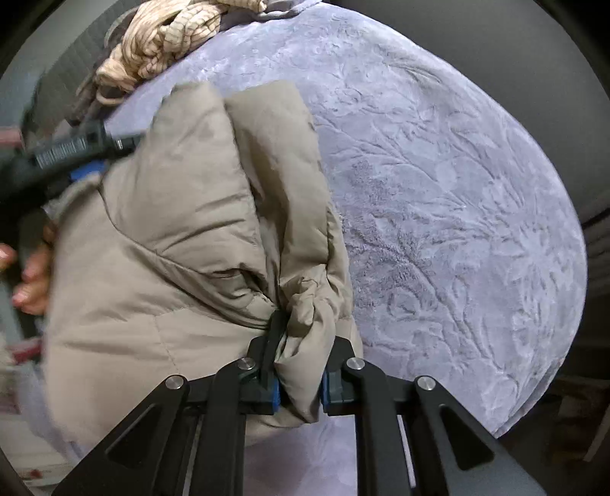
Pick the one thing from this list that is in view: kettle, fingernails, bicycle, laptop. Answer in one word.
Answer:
Fingernails
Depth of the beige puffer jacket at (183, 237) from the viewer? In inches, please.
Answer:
4.8 inches or so.
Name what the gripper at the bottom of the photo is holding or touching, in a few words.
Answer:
A beige puffer garment
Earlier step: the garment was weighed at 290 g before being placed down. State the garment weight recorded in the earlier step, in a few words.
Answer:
290 g
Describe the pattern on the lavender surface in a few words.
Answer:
Embossed leafy floral pattern
